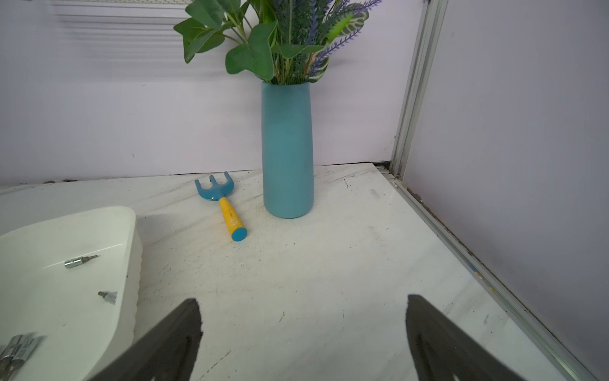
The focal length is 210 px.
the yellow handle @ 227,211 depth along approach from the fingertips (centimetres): 25.4
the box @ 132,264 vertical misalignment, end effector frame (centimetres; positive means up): -10.2
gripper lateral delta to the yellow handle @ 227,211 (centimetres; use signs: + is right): -13.2
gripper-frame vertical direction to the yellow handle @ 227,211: down
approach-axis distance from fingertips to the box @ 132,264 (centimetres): 12.3
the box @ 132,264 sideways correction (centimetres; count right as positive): -20.1
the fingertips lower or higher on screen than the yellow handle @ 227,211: lower
